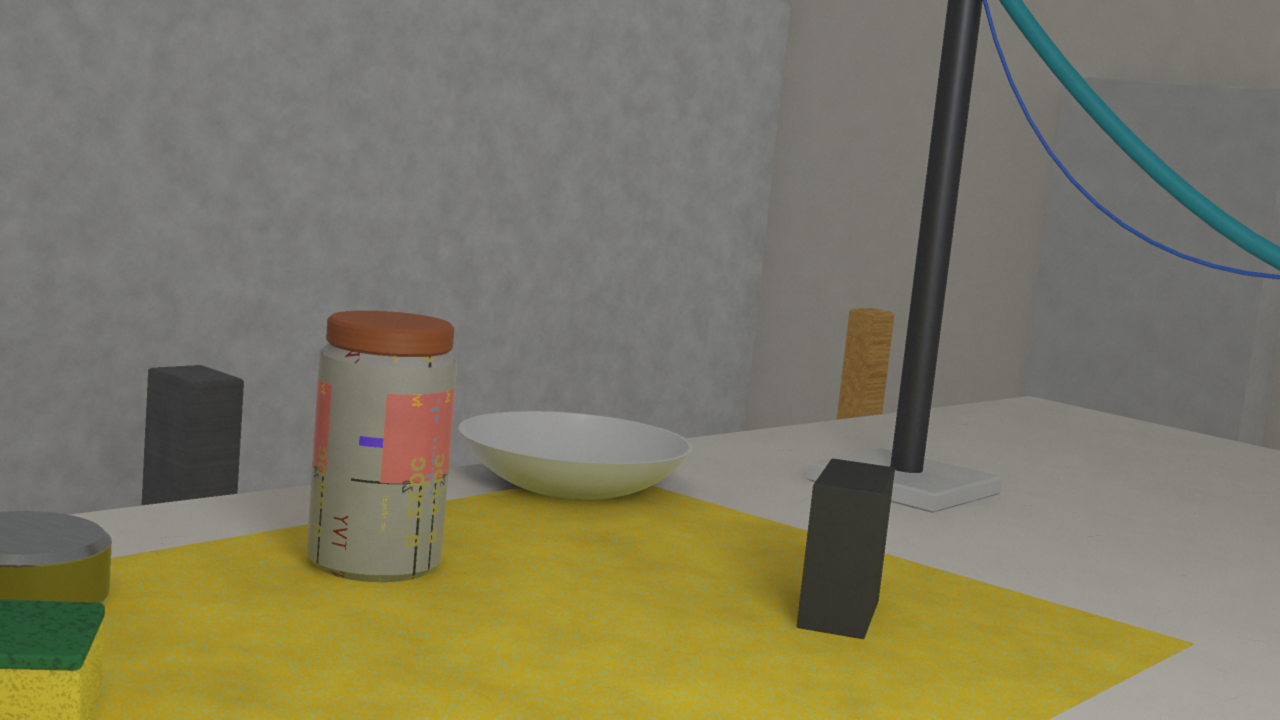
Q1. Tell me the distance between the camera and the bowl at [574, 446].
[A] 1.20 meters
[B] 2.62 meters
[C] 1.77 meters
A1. A

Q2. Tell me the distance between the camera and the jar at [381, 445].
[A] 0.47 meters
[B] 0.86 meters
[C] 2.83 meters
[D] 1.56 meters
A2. B

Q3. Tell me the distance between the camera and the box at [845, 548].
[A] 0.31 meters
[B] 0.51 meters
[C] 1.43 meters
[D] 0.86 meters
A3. D

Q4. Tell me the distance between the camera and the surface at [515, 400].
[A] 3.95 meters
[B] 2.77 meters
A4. A

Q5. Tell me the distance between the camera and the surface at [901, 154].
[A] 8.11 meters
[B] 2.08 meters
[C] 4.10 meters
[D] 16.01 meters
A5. C

